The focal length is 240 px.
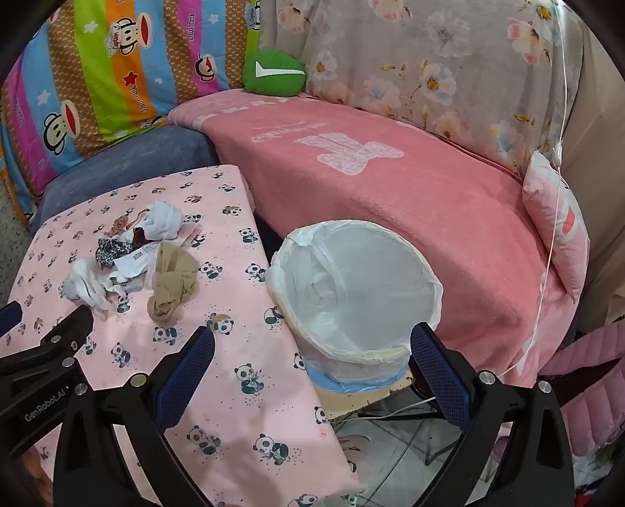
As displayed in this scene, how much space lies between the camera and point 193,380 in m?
0.08

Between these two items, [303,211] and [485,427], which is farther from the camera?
[303,211]

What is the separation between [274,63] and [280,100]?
30.6 centimetres

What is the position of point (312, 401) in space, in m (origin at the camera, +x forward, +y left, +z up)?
(0.222, 0.001, -0.144)

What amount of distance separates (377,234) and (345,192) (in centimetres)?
10.7

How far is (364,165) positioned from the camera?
1.665 ft

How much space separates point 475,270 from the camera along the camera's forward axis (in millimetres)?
338

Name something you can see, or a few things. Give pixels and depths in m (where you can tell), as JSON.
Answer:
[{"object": "stocking", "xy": [172, 281], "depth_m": 0.261}, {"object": "white-lined trash bin", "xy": [356, 296], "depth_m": 0.505}, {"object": "pink blanket-covered sofa", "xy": [391, 187], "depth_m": 0.455}, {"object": "pink pillow", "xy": [563, 222]}]

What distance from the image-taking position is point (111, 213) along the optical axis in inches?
15.10

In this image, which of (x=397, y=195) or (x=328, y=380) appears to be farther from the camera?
(x=397, y=195)

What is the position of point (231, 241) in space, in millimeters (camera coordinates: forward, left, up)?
(365, 130, 34)

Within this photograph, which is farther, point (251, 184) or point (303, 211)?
point (251, 184)

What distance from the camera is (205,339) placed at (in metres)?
0.10

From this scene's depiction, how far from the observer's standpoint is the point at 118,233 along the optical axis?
0.32 meters

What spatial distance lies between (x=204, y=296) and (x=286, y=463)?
22.3cm

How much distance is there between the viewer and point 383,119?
850mm

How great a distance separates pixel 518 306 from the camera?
0.30 m

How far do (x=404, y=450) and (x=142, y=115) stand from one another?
1.81 m
